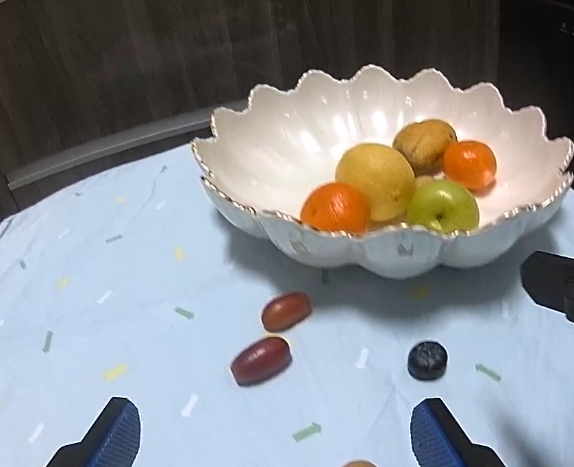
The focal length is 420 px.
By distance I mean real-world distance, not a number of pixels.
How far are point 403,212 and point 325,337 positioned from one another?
4.09 inches

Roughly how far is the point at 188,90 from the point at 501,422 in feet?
2.22

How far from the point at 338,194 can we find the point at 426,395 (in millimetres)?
128

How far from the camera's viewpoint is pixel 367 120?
41.1 centimetres

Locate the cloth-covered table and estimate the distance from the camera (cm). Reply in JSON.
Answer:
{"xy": [59, 306], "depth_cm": 27.6}

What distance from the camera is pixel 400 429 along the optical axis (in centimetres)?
18.3

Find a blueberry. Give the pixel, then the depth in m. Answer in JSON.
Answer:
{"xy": [428, 358], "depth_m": 0.202}

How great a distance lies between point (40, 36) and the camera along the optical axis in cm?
55.7

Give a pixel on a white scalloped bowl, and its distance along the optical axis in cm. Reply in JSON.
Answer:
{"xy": [279, 155], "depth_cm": 38.2}

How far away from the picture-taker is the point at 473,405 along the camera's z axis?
18.6 cm

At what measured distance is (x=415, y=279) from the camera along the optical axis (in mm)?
263

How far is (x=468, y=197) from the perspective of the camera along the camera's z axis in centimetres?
24.6

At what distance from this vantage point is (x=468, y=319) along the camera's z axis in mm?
231

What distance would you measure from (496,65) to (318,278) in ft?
2.40

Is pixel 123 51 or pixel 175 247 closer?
pixel 175 247

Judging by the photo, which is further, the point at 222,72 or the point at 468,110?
the point at 222,72

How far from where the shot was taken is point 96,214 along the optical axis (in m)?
0.38

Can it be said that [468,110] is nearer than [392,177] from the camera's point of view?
No

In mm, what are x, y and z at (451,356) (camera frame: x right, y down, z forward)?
(91, 65, 213)

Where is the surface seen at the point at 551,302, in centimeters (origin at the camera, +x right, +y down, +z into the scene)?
(8.8, 2.0, 11.9)
